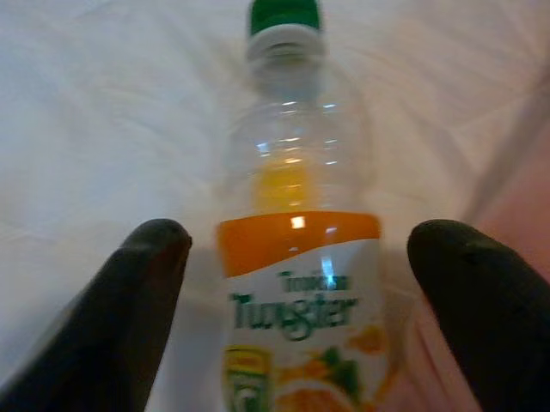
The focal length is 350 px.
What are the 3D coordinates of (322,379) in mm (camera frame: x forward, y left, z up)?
(90, -12, -46)

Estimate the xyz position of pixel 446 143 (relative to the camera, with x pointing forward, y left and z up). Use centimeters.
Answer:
(15.3, -7.5, 2.5)

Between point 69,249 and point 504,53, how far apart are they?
21.3 centimetres

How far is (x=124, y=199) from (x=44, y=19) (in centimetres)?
9.7

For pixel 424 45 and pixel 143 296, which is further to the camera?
pixel 424 45

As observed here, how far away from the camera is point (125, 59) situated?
0.155 meters

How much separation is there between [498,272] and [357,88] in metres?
0.111

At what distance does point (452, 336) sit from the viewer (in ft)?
0.276

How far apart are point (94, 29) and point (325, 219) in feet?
0.463

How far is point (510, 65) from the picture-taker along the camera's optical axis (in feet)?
0.560

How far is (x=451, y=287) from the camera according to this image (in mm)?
84

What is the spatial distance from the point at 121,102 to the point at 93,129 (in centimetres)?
1.6

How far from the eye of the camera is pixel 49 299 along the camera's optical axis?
0.121 meters

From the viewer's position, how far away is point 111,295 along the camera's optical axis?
62mm

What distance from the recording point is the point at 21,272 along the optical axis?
12.4 centimetres

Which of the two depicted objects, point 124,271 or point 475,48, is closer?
point 124,271

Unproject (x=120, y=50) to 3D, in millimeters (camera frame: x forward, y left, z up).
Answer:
(156, 69, 67)

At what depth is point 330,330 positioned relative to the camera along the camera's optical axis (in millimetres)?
92

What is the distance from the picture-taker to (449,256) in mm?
81

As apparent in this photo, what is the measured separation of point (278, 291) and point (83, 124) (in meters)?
0.109

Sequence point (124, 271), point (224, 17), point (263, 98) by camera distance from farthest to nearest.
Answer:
point (224, 17), point (263, 98), point (124, 271)

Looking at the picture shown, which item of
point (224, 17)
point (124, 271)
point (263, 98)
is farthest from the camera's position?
point (224, 17)

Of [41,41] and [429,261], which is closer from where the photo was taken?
[429,261]
